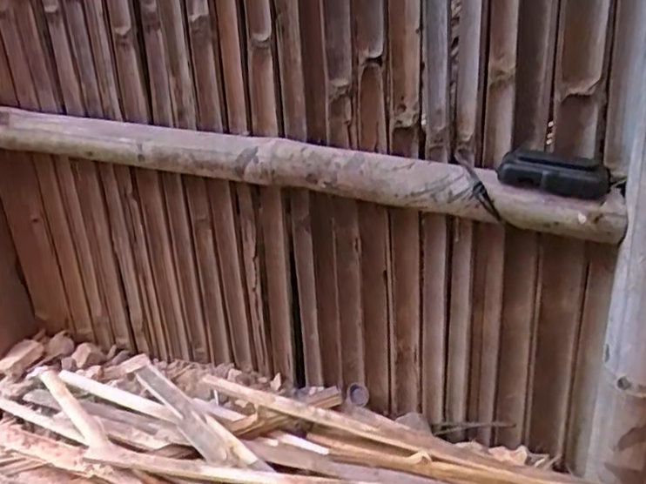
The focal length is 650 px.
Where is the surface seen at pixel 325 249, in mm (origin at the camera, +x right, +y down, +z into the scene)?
(3, 10, 882)

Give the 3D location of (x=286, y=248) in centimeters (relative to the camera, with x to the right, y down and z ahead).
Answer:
(-5.0, 0.9, 90.3)

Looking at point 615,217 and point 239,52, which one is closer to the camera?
point 615,217

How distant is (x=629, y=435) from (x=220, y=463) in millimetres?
470

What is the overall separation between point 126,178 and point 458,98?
503mm

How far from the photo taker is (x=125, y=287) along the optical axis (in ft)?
3.51

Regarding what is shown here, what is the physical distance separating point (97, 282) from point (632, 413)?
807mm

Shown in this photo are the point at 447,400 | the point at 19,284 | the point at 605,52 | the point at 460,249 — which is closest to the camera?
the point at 605,52

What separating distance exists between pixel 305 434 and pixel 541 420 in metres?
0.31

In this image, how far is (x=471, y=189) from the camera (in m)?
0.70

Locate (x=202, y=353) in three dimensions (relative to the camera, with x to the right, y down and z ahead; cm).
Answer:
(-19.0, 17.6, 102.7)

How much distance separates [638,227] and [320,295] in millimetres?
434

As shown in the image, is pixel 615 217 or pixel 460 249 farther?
pixel 460 249

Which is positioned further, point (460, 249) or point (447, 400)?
point (447, 400)

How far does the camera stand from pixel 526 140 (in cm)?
72.0

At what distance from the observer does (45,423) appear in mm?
918

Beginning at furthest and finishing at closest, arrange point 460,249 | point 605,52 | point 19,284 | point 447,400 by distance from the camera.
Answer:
point 19,284
point 447,400
point 460,249
point 605,52

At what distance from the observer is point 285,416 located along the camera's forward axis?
2.849 feet

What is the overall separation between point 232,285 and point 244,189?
171mm

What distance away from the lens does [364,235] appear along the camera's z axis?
0.84m

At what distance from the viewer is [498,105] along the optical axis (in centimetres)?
71.8

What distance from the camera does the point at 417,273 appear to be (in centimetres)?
84.5

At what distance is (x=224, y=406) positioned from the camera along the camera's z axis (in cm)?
93.4
